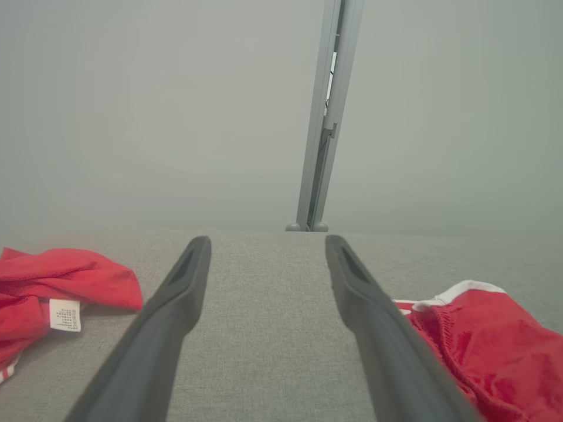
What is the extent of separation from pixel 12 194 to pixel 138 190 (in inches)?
12.23

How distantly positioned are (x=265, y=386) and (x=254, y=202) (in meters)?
0.546

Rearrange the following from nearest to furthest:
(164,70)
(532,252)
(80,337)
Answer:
(80,337) → (532,252) → (164,70)

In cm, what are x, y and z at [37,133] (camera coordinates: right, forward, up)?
(-54.5, 61.8, 17.4)

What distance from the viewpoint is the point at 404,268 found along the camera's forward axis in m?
0.394

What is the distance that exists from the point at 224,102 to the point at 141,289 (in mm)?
458

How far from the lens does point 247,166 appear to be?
69.8 centimetres

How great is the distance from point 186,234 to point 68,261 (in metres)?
0.185

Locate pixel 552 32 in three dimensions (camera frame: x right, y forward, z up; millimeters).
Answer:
(585, 621, 387)

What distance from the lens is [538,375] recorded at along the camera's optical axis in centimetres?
19.2

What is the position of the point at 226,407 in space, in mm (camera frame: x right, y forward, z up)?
(-41, 205, -146)

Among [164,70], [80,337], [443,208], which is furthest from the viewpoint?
[443,208]

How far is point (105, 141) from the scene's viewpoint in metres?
0.641

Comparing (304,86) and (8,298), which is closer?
(8,298)

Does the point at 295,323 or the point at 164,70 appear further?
the point at 164,70

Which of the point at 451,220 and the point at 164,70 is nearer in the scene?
the point at 164,70

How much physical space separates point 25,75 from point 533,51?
1.086 metres

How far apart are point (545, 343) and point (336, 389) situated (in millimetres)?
161

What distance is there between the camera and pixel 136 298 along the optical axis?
279mm

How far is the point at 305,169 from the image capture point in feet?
2.358

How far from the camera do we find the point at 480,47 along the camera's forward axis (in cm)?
63.0

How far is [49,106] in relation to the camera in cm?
59.8

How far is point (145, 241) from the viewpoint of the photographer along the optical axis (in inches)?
16.35
